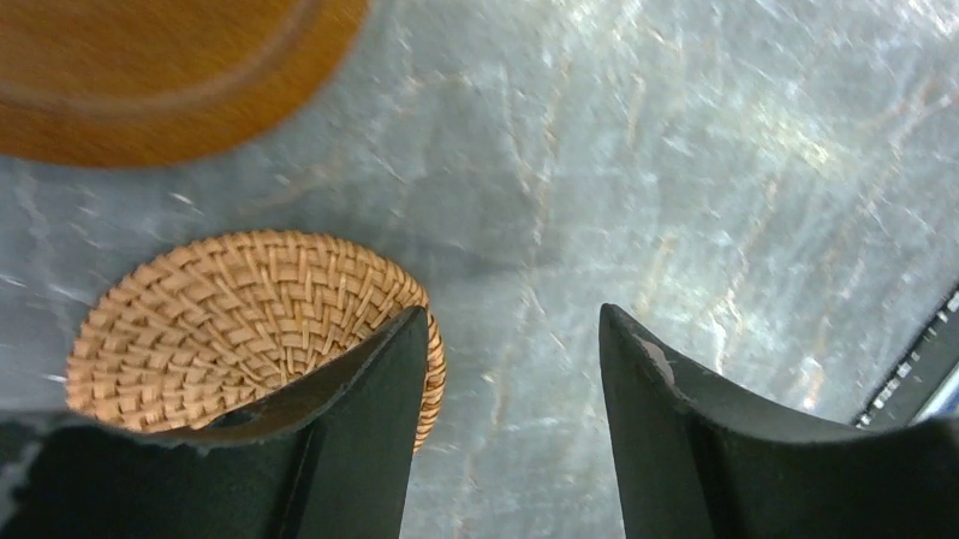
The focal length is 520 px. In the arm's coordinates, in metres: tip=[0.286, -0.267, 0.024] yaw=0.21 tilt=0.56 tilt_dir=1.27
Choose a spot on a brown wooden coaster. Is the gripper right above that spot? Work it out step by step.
Brown wooden coaster: pixel (164, 54)
Going straight down, the gripper lands at: (496, 291)
Error right in the image ≈ -0.071 m
Error up in the image ≈ 0.071 m
Image right, in the arm's axes = (cos(yaw), sin(yaw)) = (cos(0.21), sin(0.21)) = (0.978, 0.208)
Image up, in the arm's axes = (-sin(yaw), cos(yaw)) = (-0.208, 0.978)
Move = error right × image right + error up × image up = -0.071 × (0.978, 0.208) + 0.071 × (-0.208, 0.978) = (-0.084, 0.055) m
Goal = tip + move = (0.286, -0.267) + (-0.084, 0.055) = (0.202, -0.212) m
Distance to move = √((-0.084)² + 0.055²) = 0.100 m
Lined up (within 0.02 m)? 0.100 ≥ 0.02, so no
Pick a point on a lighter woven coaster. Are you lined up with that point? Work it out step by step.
Lighter woven coaster: pixel (249, 304)
Going straight down, the gripper lands at: (496, 291)
Error right in the image ≈ -0.067 m
Error up in the image ≈ 0.012 m (measured parallel to the ground, though from here the point appears below the landing spot)
Image right, in the arm's axes = (cos(yaw), sin(yaw)) = (cos(0.21), sin(0.21)) = (0.978, 0.208)
Image up, in the arm's axes = (-sin(yaw), cos(yaw)) = (-0.208, 0.978)
Move = error right × image right + error up × image up = -0.067 × (0.978, 0.208) + 0.012 × (-0.208, 0.978) = (-0.068, -0.002) m
Goal = tip + move = (0.286, -0.267) + (-0.068, -0.002) = (0.218, -0.269) m
Distance to move = √((-0.068)² + (-0.002)²) = 0.068 m
Lined up (within 0.02 m)? 0.068 ≥ 0.02, so no
